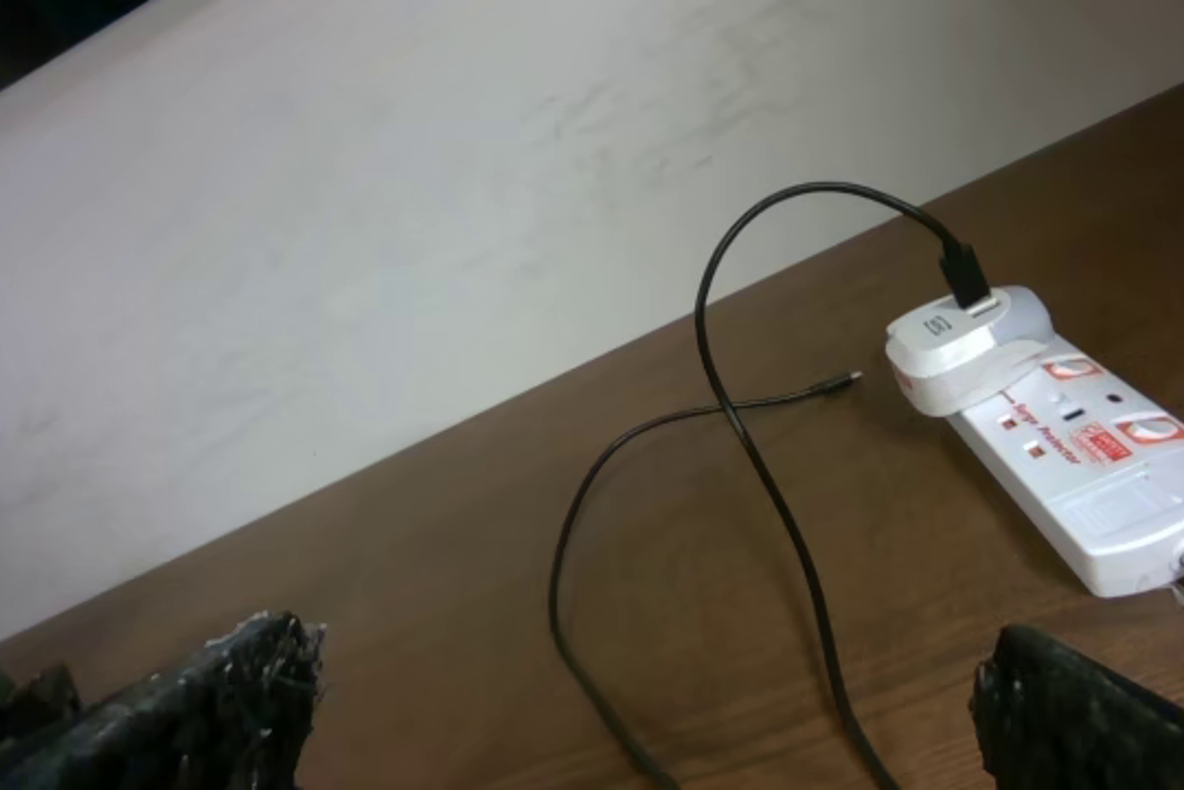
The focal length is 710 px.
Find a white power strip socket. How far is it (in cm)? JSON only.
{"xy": [1130, 492], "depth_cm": 25.5}
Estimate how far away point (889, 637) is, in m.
0.280
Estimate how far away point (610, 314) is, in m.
0.618
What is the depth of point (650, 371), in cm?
56.6
